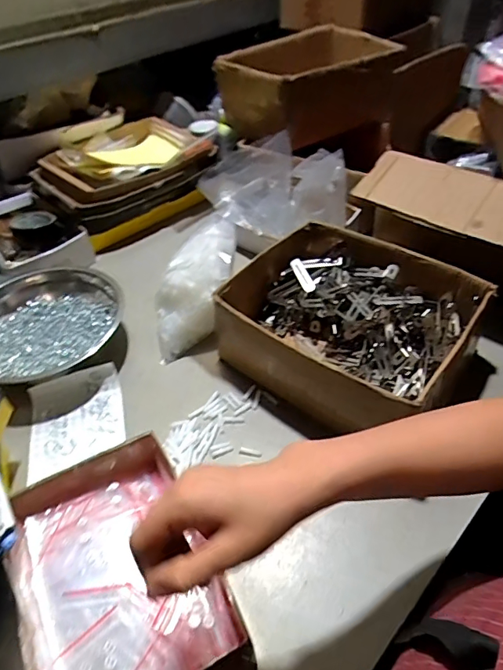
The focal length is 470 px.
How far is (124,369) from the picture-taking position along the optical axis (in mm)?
727

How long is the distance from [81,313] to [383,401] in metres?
0.52

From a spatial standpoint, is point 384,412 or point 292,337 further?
point 292,337

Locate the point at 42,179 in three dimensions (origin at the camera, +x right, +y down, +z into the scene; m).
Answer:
(-0.415, -0.309, 0.930)

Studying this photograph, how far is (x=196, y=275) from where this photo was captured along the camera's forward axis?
660 millimetres

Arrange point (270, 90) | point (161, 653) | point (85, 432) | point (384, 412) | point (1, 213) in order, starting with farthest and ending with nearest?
point (1, 213) → point (270, 90) → point (85, 432) → point (384, 412) → point (161, 653)

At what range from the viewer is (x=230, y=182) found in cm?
100.4

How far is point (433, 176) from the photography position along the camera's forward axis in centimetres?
71.8

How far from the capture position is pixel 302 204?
0.89 meters

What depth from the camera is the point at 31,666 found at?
0.40 metres

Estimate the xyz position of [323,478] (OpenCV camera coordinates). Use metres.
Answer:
(0.051, 0.102, 0.331)

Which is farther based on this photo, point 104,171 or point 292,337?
point 104,171

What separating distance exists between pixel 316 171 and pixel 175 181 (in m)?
0.33

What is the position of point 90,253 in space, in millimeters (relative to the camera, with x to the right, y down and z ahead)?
(-308, -157, 895)

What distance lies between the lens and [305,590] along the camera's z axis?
48.3 cm

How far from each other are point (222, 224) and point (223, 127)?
41.3cm

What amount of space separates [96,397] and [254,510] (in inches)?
17.03

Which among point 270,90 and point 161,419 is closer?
point 161,419

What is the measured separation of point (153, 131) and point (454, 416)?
92.1cm

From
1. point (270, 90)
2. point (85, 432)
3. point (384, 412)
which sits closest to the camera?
point (384, 412)

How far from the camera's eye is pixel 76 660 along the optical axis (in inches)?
16.03

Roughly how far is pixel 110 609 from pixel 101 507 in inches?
4.20

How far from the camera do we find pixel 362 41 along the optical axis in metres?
1.16
